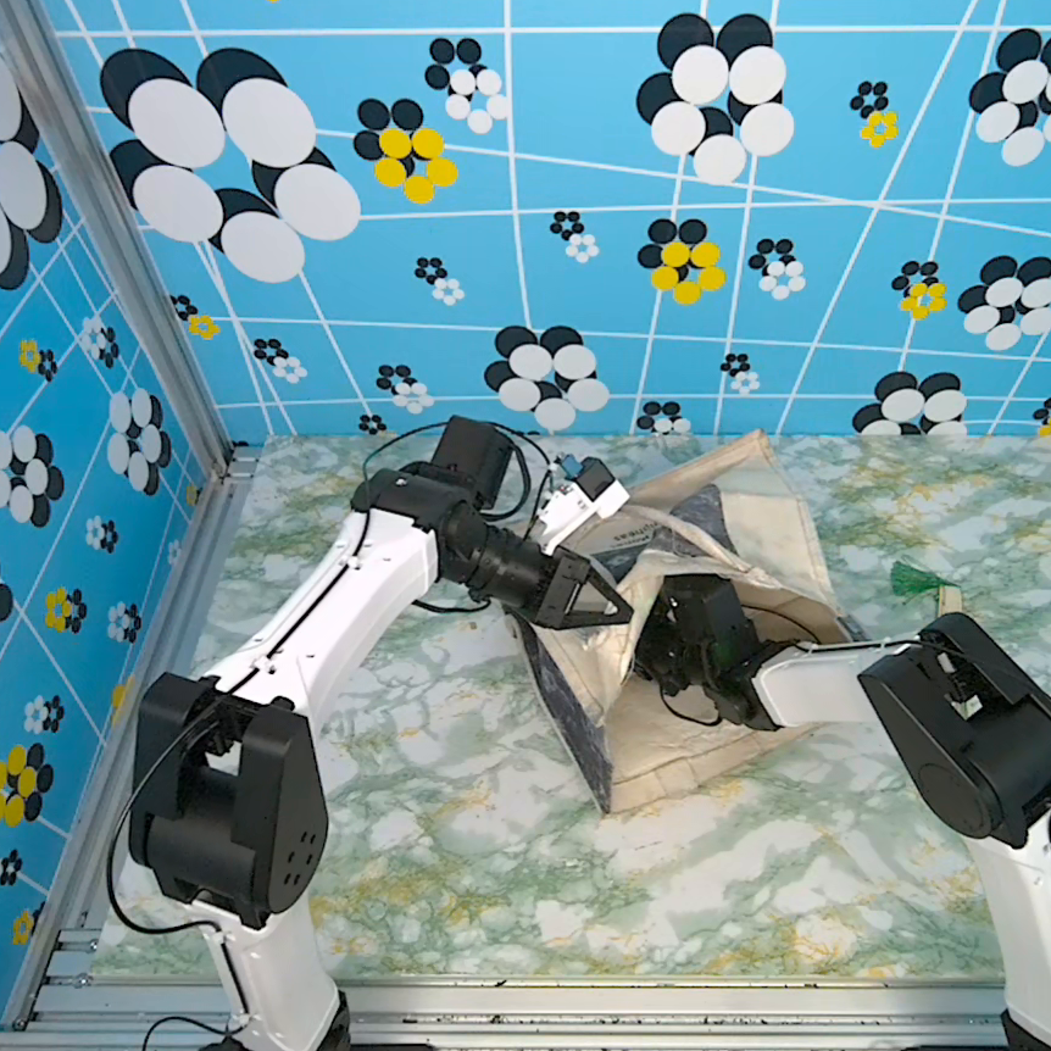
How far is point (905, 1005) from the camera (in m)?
0.95
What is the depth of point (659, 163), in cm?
95.8
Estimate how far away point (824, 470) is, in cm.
121.2
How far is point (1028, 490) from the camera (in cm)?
118.5
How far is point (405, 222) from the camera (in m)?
1.01
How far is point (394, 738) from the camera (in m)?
0.96
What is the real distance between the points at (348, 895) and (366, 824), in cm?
7.1
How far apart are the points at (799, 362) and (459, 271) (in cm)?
44.7
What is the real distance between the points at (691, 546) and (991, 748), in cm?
33.6
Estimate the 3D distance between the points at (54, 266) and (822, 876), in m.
0.98
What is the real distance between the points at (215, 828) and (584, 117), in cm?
75.7
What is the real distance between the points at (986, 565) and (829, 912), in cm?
48.7
